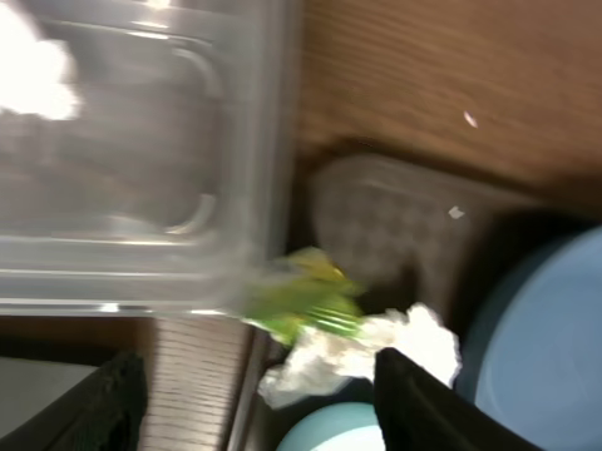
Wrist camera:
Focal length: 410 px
[request] Figure out the distance from the fingertips to the white tissue at (329, 358).
[reply] About 14.6 cm.
